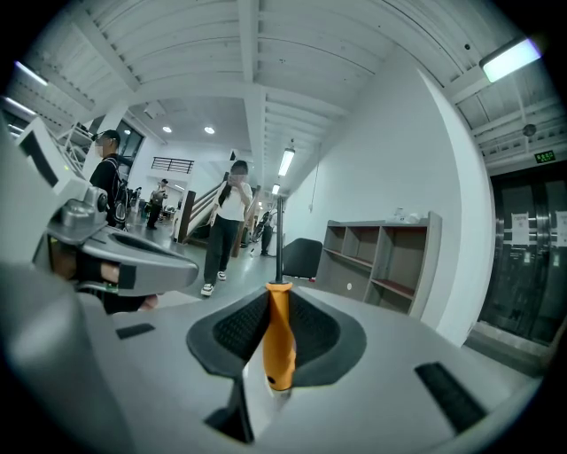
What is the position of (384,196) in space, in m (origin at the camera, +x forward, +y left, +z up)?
(0.710, -0.641, 0.171)

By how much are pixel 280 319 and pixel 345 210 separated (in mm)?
1215

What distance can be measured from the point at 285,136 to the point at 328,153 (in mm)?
969

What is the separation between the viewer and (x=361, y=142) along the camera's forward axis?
1.000m

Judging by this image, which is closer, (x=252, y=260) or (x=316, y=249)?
(x=316, y=249)

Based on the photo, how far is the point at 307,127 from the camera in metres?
1.894

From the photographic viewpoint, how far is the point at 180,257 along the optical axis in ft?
0.373

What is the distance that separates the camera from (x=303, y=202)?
2.695 m

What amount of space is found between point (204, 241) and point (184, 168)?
3782 millimetres

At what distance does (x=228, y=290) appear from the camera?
1.426 meters

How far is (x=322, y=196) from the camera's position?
1797 millimetres

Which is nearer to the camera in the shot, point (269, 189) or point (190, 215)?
point (190, 215)

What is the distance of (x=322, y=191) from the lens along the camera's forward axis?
183.7cm

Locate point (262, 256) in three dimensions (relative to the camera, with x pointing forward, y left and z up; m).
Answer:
(3.569, 0.545, -0.901)

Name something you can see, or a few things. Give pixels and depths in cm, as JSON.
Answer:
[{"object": "screwdriver", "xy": [279, 346], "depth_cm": 9.4}]

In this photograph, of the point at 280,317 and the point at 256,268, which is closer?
the point at 280,317

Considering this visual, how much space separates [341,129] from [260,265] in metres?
2.744

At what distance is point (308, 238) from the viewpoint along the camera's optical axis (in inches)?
79.04
